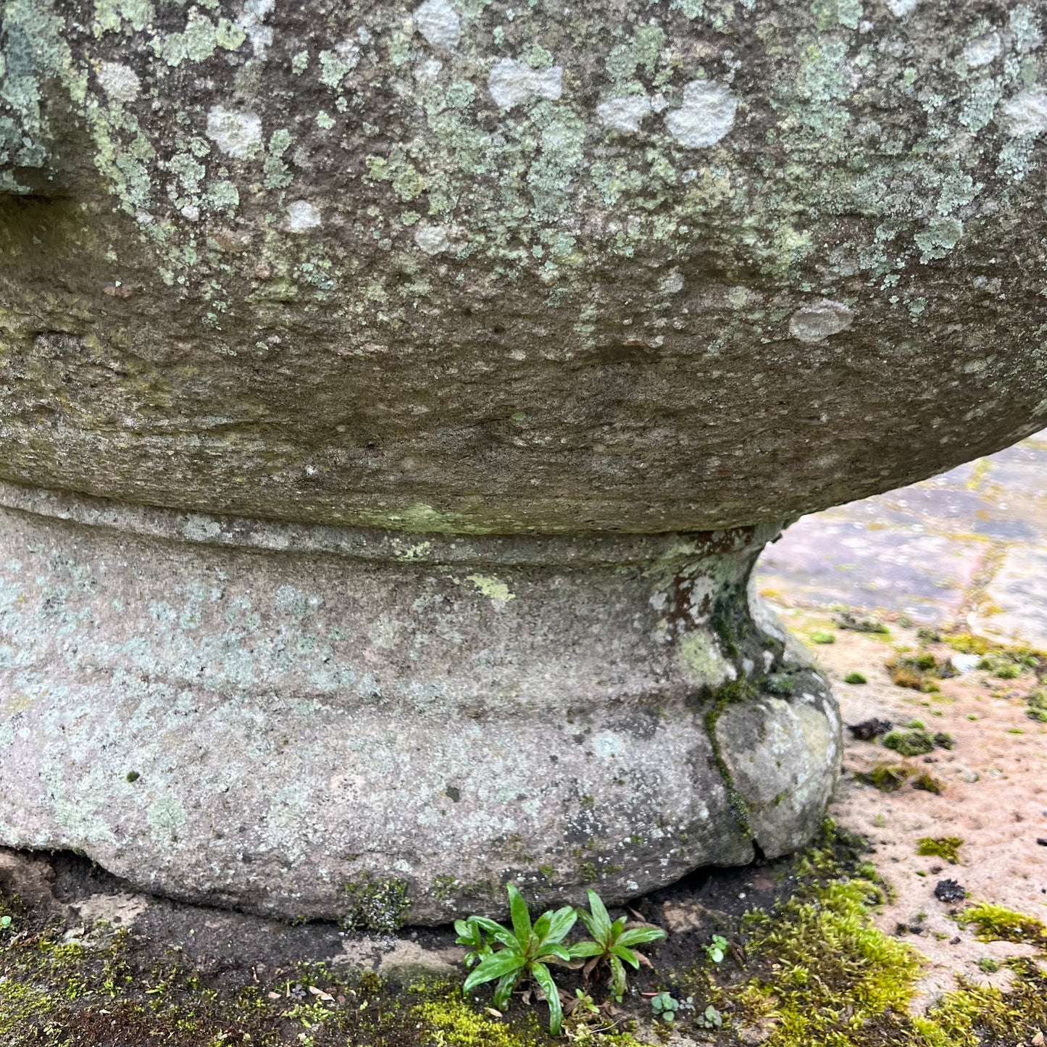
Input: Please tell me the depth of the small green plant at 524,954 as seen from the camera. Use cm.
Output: Around 70.8 cm.
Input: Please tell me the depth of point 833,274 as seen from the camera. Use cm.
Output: Around 59.1 cm.
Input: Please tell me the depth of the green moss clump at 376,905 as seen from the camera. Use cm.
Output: Around 74.2 cm.
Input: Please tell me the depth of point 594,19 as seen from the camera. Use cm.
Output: Around 54.8 cm.
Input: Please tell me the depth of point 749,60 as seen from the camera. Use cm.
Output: Around 55.4 cm.
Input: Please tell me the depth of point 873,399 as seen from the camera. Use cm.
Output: Around 64.5 cm.
